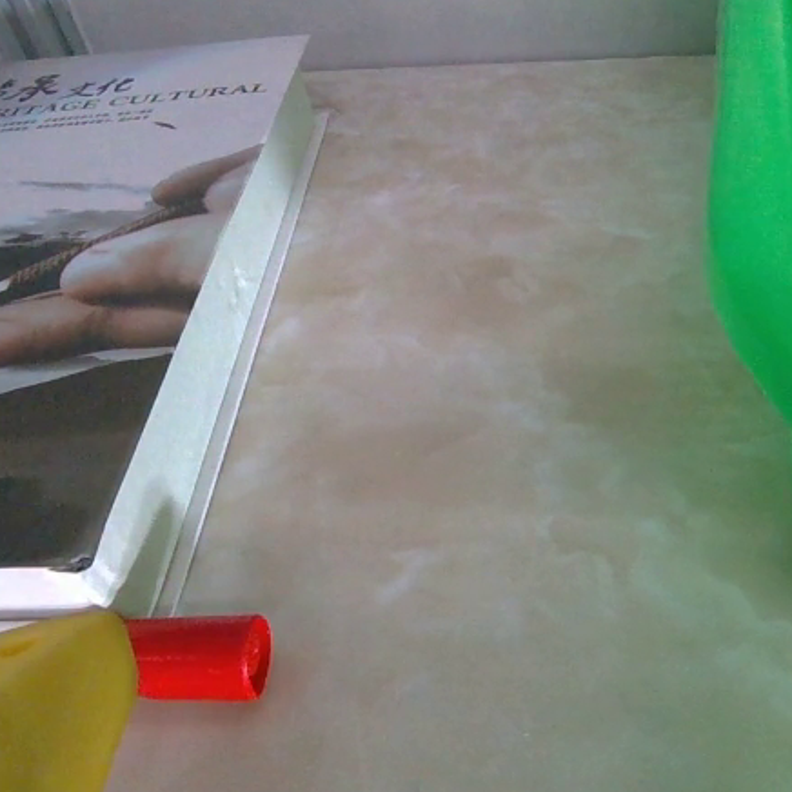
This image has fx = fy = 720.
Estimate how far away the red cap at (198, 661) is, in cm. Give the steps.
Real size ≈ 1.7 cm
Edge pixels: (198, 618), (198, 700)
Apparent size = 700 - 618 = 82 px
Distance from the camera = focal length * real size / apparent size = 720 * 1.7 / 82 = 14.9 cm
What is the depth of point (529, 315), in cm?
24.1
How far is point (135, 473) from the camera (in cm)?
15.8
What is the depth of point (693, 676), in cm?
15.5
